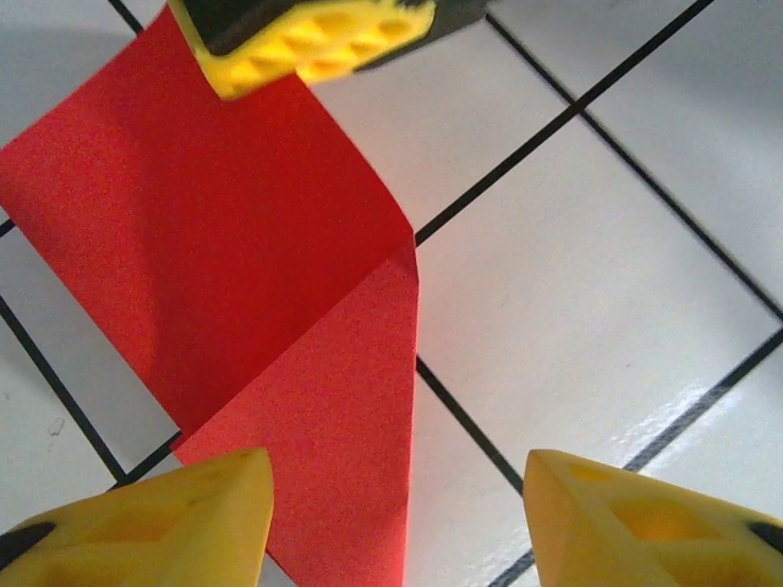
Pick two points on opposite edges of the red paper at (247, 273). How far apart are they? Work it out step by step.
Physical span ≈ 15.3 cm
Endpoints: (104, 70), (407, 500)
Span in the image = √((407 − 104)² + (500 − 70)²) = 526 px
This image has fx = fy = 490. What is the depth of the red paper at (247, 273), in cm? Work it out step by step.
Depth = focal length × physical span / span in the image = 490 × 15.3 / 526 = 14.3 cm
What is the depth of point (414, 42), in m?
0.11
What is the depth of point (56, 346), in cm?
16.6
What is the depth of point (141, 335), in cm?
14.3
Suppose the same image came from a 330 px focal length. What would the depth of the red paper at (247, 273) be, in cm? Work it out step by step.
Depth = focal length × physical span / span in the image = 330 × 15.3 / 526 = 9.6 cm
